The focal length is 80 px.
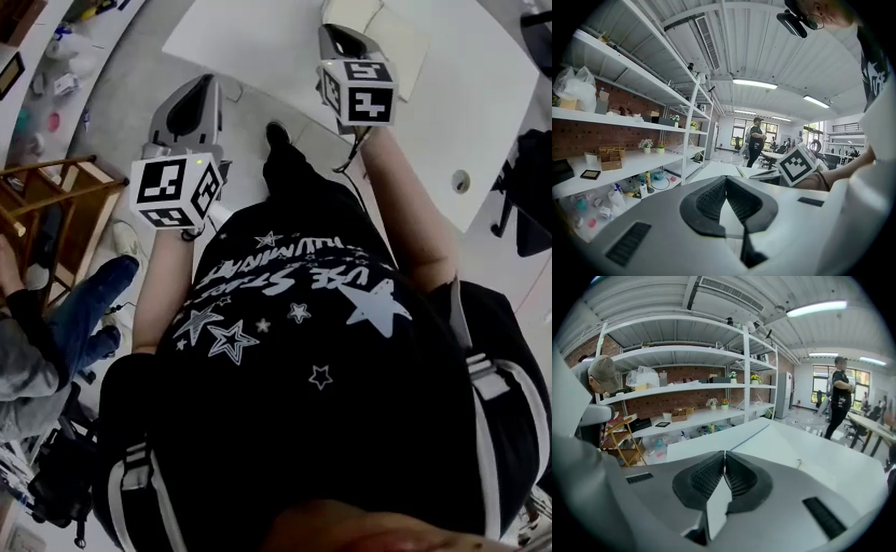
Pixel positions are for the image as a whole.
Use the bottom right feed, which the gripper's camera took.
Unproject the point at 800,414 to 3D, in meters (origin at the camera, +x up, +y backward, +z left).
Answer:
(-0.117, -2.663, -3.145)

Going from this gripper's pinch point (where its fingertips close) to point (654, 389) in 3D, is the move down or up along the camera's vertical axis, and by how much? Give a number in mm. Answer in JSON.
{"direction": "up", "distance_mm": 279}

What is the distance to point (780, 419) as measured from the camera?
2.36m

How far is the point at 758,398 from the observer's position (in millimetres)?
2275

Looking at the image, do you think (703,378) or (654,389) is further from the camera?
(703,378)

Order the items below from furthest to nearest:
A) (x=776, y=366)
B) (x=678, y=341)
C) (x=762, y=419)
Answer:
(x=776, y=366)
(x=678, y=341)
(x=762, y=419)

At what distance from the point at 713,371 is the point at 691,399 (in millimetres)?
706

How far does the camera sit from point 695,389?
4.726 ft

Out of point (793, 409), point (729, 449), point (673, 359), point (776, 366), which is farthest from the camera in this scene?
point (793, 409)

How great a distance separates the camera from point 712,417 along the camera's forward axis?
105.6 centimetres

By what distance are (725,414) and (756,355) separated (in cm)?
141.1

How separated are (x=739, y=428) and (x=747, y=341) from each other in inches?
52.75

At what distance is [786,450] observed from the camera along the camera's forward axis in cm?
23.4

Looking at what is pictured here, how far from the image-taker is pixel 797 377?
3.49 meters

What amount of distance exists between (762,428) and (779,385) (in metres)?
2.54

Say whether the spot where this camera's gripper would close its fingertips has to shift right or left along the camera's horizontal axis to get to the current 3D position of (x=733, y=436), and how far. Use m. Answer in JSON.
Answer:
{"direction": "right", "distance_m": 0.047}

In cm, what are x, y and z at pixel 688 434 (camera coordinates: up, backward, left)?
(-40.7, -139.0, 66.7)

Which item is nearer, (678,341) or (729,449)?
(729,449)

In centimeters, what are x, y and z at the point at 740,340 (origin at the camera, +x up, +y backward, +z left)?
(129.8, -118.0, -28.7)

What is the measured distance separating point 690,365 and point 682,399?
0.65 meters

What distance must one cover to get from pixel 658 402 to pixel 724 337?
1.58 meters

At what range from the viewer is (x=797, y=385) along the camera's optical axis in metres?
3.43

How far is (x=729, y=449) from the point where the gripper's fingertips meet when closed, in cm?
19.1

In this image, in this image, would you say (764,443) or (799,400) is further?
(799,400)

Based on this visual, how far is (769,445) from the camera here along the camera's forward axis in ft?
0.91

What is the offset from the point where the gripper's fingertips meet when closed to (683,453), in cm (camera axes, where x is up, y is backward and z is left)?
(-9.4, -14.6, 13.7)

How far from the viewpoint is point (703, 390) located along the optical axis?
151.1 cm
